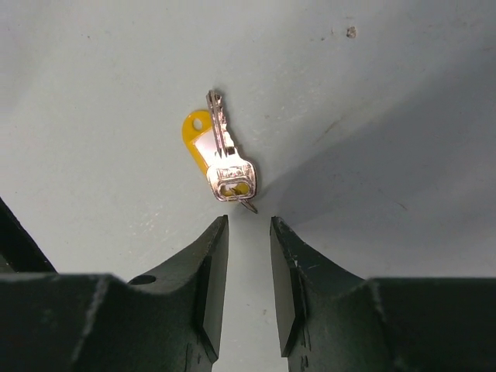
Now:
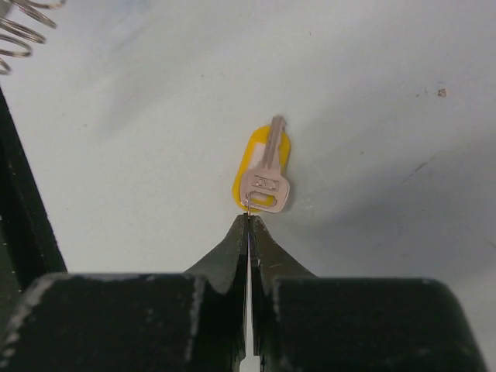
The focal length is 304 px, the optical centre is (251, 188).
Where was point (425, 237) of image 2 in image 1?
[339, 201]
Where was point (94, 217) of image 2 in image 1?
[42, 200]
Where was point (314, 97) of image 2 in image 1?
[210, 52]
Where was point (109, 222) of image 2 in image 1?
[56, 204]
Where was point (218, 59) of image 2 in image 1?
[98, 12]
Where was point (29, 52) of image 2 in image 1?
out of view
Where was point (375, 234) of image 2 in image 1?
[291, 200]
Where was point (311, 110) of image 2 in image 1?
[210, 69]
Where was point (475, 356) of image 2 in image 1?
on the gripper
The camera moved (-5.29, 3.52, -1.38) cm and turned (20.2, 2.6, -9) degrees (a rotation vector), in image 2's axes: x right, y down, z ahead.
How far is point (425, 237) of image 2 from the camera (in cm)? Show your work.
Same point in image 1: (339, 201)
Lens distortion: small
With the camera's turn undone = (339, 201) rotated by (-20.2, -2.6, 9) degrees = (319, 328)
Parallax in x = 319 - 425 = -106 px
Pixels from centre = 319 - 251 = 68 px
Depth = (focal length * move right - pixels from centre * move ahead) / parallax = (304 * (-5.29) - 68 * (-1.38)) / (-106) = (-1608.16 - (-93.84)) / (-106) = -1514.32 / (-106) = 14.3 cm
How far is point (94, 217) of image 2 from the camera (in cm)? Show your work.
Same point in image 1: (42, 200)
Lens distortion: small
With the camera's turn undone = (42, 200) rotated by (-20.2, -2.6, 9) degrees = (-1, 277)
Parallax in x = -1 - 94 = -95 px
Pixels from centre = -1 - 251 = -252 px
Depth = (focal length * move right - pixels from centre * move ahead) / parallax = (304 * (-5.29) - (-252) * (-1.38)) / (-95) = (-1608.16 - 347.76) / (-95) = -1955.92 / (-95) = 20.6 cm
